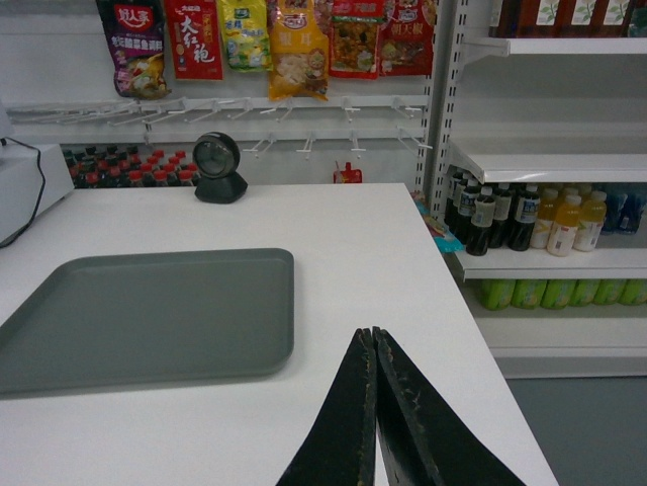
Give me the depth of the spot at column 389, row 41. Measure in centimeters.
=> 112.0
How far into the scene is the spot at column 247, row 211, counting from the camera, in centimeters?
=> 78.4
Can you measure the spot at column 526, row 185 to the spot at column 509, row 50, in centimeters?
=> 42.4
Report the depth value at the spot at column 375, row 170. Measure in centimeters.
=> 135.1
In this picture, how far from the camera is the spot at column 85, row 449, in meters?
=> 0.355
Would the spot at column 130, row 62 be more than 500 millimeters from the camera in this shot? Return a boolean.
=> true
